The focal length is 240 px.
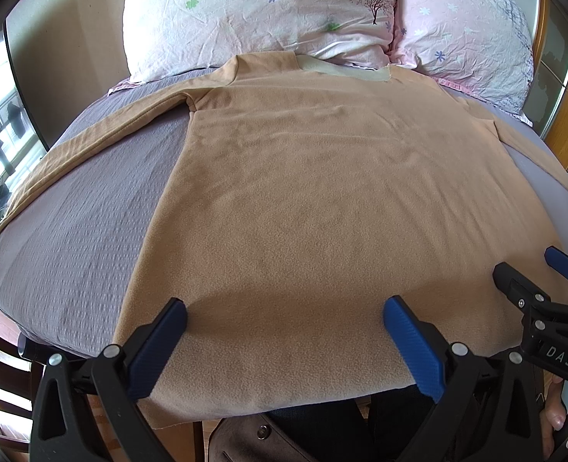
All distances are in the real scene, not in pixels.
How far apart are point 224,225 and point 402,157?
153 millimetres

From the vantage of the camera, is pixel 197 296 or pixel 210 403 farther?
pixel 197 296

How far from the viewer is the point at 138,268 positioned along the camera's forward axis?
12.0cm

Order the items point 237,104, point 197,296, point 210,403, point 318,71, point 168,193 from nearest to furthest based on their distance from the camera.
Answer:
point 210,403, point 197,296, point 168,193, point 237,104, point 318,71

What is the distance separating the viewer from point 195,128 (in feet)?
0.670

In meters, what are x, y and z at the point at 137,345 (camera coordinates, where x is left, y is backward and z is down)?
(0.054, -0.067, 0.041)

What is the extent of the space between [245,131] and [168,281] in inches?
5.61

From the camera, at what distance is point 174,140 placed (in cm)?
20.6

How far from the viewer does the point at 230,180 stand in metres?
0.160

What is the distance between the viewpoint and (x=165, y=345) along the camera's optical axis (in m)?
0.082

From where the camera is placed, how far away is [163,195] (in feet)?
0.500

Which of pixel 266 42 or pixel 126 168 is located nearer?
pixel 126 168

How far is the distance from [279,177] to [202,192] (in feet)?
0.175

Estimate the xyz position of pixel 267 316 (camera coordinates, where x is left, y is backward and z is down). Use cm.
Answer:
(0.8, -11.0, 4.1)

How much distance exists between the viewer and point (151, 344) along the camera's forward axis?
0.232 ft

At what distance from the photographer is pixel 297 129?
19.6 centimetres

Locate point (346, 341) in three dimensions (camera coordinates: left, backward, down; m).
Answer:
(-0.030, -0.102, 0.053)

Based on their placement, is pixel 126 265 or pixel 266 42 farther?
pixel 266 42

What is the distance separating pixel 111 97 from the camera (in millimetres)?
329

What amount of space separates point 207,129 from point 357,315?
0.652ft

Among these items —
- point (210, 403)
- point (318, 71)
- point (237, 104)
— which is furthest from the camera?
point (318, 71)

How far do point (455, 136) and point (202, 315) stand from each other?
29.8 centimetres

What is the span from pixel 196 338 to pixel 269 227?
7.3cm
